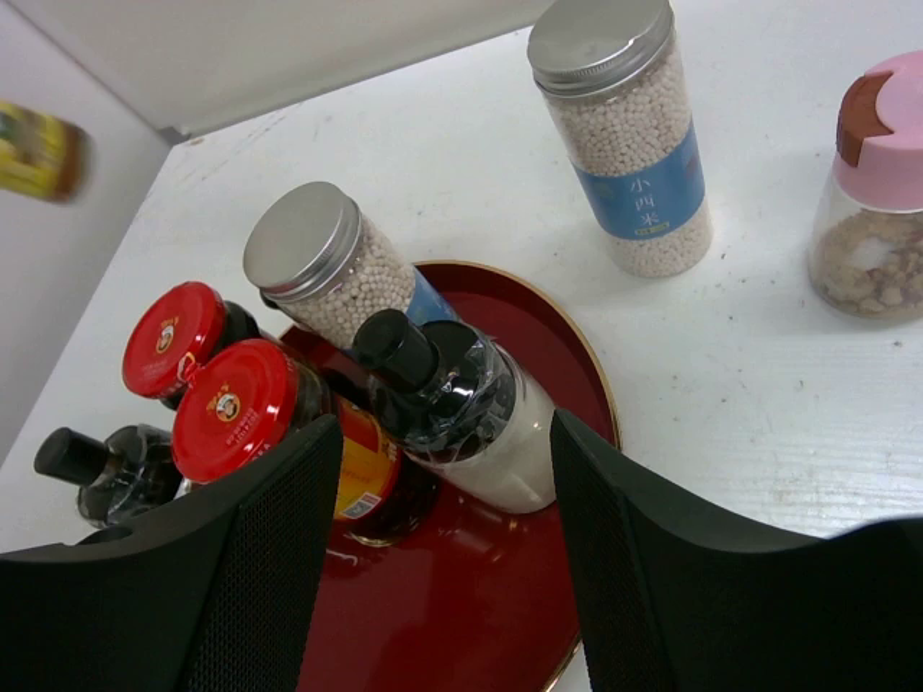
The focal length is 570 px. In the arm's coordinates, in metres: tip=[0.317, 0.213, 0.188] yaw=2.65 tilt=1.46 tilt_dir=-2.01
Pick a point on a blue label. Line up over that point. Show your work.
Blue label: pixel (642, 205)
Going straight down, the gripper lands at: (617, 555)
Offset right in the image ≈ 0.055 m
Offset up in the image ≈ 0.144 m
Image right, in the arm's axes = (cos(yaw), sin(yaw)) = (cos(2.65), sin(2.65)) = (-0.882, 0.472)
Image up, in the arm's axes = (-sin(yaw), cos(yaw)) = (-0.472, -0.882)
Move = offset right · image right + offset up · image up = 0.055 · (-0.882, 0.472) + 0.144 · (-0.472, -0.882) = (-0.116, -0.101) m
Target = tip + move = (0.317, 0.213) + (-0.116, -0.101) = (0.201, 0.112) m
Distance to move = √((-0.116)² + (-0.101)²) = 0.154 m
Lined up before moving (within 0.02 m)? 0.154 ≥ 0.02, so no
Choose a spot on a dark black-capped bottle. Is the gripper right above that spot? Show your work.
Dark black-capped bottle: pixel (453, 400)
Going straight down, the gripper lands at: (617, 555)
Offset right in the image ≈ -0.025 m
Offset up in the image ≈ 0.036 m
Image right, in the arm's axes = (cos(yaw), sin(yaw)) = (cos(2.65), sin(2.65)) = (-0.882, 0.472)
Image up, in the arm's axes = (-sin(yaw), cos(yaw)) = (-0.472, -0.882)
Move = offset right · image right + offset up · image up = -0.025 · (-0.882, 0.472) + 0.036 · (-0.472, -0.882) = (0.005, -0.044) m
Target = tip + move = (0.317, 0.213) + (0.005, -0.044) = (0.322, 0.169) m
Distance to move = √(0.005² + (-0.044)²) = 0.044 m
Lined up (within 0.02 m)? 0.044 ≥ 0.02, so no
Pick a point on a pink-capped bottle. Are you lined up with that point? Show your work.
Pink-capped bottle: pixel (867, 245)
Going straight down, the gripper lands at: (617, 555)
Offset right in the image ≈ 0.136 m
Offset up in the image ≈ 0.096 m
Image right, in the arm's axes = (cos(yaw), sin(yaw)) = (cos(2.65), sin(2.65)) = (-0.882, 0.472)
Image up, in the arm's axes = (-sin(yaw), cos(yaw)) = (-0.472, -0.882)
Move = offset right · image right + offset up · image up = 0.136 · (-0.882, 0.472) + 0.096 · (-0.472, -0.882) = (-0.165, -0.020) m
Target = tip + move = (0.317, 0.213) + (-0.165, -0.020) = (0.152, 0.193) m
Distance to move = √((-0.165)² + (-0.020)²) = 0.166 m
Lined up (within 0.02 m)? 0.166 ≥ 0.02, so no
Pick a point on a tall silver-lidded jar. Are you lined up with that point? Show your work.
Tall silver-lidded jar: pixel (603, 56)
Going straight down, the gripper lands at: (617, 555)
Offset right in the image ≈ 0.060 m (as if seen from straight overhead; perspective puts the point's pixel left of the landing spot)
Offset up in the image ≈ 0.144 m
Image right, in the arm's axes = (cos(yaw), sin(yaw)) = (cos(2.65), sin(2.65)) = (-0.882, 0.472)
Image up, in the arm's axes = (-sin(yaw), cos(yaw)) = (-0.472, -0.882)
Move = offset right · image right + offset up · image up = 0.060 · (-0.882, 0.472) + 0.144 · (-0.472, -0.882) = (-0.121, -0.099) m
Target = tip + move = (0.317, 0.213) + (-0.121, -0.099) = (0.196, 0.114) m
Distance to move = √((-0.121)² + (-0.099)²) = 0.156 m
Lined up (within 0.02 m)? 0.156 ≥ 0.02, so no
